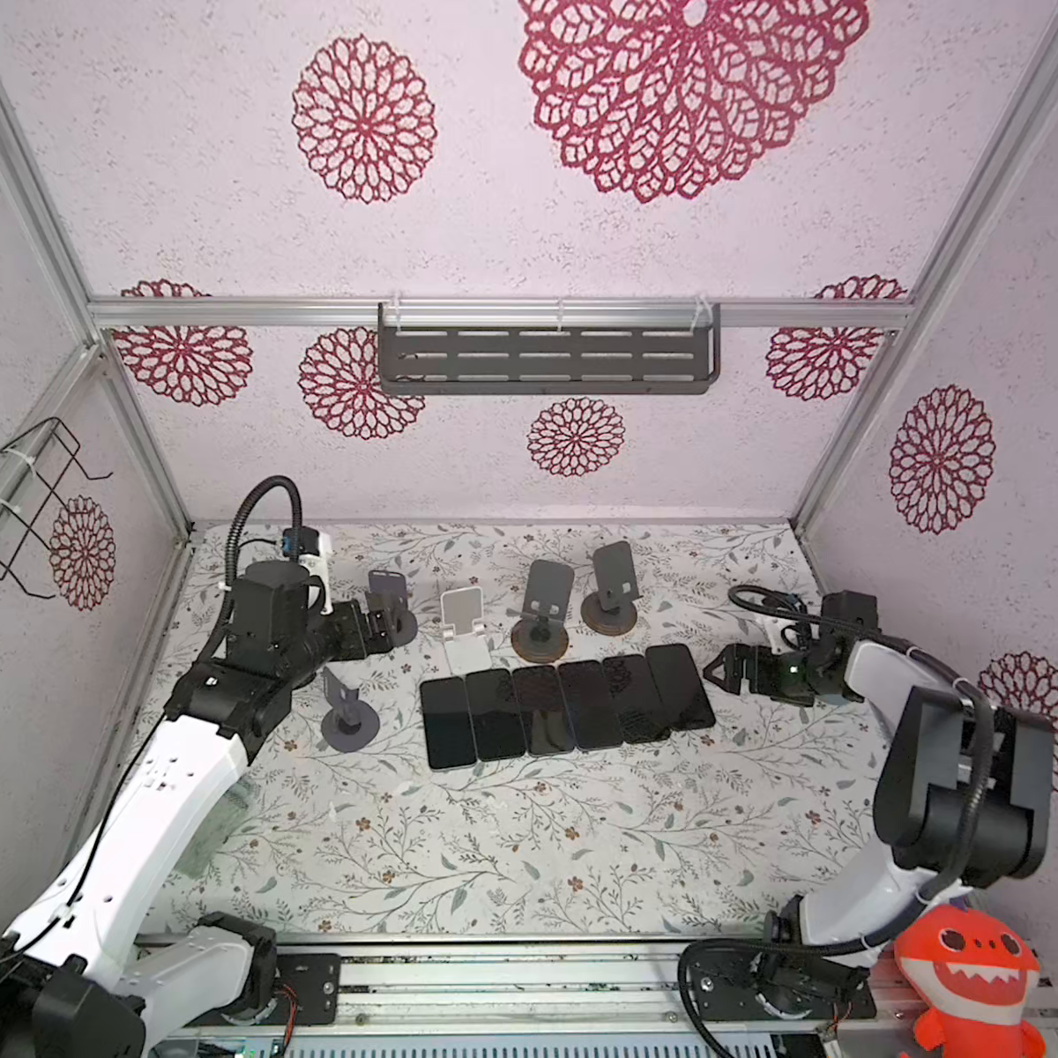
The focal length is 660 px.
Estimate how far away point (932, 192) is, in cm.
84.8
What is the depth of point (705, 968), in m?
0.761
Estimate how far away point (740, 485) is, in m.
1.237
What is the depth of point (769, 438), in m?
1.147
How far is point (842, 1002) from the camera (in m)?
0.680
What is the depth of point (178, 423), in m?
1.106
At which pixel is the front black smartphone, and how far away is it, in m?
(588, 691), 1.009 m
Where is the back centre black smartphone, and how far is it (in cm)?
(454, 746), 94.8 cm
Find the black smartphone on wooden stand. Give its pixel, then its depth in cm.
(497, 720), 99.0 cm
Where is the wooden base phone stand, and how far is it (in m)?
(540, 636), 1.061 m
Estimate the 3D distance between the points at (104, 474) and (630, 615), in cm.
82.2
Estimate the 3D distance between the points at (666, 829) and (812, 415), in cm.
73.5
